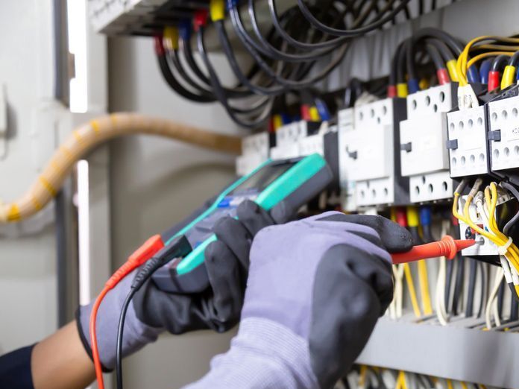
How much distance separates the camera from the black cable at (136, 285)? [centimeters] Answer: 82.6
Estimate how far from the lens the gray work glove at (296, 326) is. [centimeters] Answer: 66.9
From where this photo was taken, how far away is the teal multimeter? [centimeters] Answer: 95.6
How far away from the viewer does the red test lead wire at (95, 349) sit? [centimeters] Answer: 83.9
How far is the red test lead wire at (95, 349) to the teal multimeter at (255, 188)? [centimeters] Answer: 22.5
